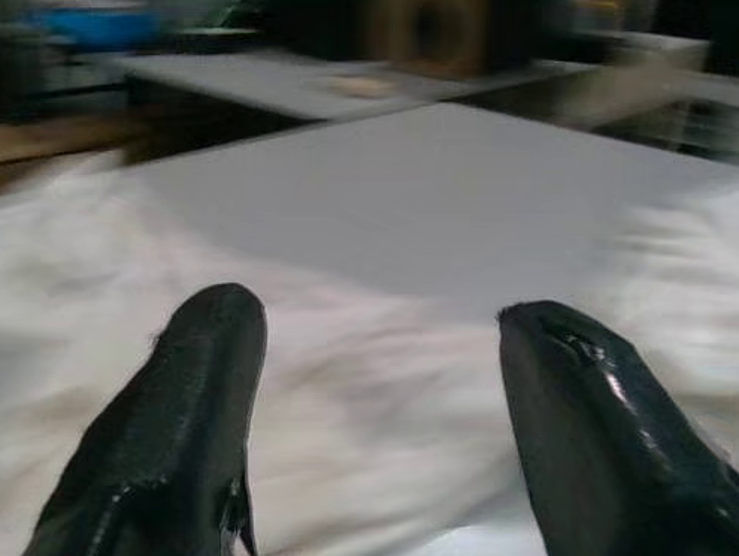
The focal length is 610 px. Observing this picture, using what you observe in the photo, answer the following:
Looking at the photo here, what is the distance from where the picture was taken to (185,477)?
0.198 ft

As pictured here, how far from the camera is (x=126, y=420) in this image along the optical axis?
0.064 metres

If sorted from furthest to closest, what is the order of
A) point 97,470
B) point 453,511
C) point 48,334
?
point 48,334 → point 453,511 → point 97,470

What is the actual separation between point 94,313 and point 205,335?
303mm

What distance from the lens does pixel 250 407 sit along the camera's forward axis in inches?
3.50

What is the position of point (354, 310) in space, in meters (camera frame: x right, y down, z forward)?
(-0.010, 0.019, 0.354)

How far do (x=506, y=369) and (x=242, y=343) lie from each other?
4.3 cm

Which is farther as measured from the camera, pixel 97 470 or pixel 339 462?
pixel 339 462

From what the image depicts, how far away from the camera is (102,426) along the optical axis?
0.210 feet

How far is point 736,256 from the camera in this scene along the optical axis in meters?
0.450

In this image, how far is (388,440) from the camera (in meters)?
0.268

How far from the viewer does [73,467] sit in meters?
0.061

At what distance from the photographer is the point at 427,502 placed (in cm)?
24.3

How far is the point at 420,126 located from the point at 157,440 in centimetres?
80.4

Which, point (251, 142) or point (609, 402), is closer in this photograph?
point (609, 402)

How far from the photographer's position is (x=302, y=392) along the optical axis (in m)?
0.288

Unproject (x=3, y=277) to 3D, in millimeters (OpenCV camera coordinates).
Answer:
(-248, 0, 394)

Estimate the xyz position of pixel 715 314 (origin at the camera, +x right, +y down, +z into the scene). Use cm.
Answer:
(20.4, 2.2, 37.3)

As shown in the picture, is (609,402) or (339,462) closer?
(609,402)

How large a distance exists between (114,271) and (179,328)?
0.331 meters

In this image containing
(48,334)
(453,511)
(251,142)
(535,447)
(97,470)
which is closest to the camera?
(97,470)

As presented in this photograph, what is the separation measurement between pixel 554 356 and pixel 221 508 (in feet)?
0.150

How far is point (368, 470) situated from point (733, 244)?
1.180ft
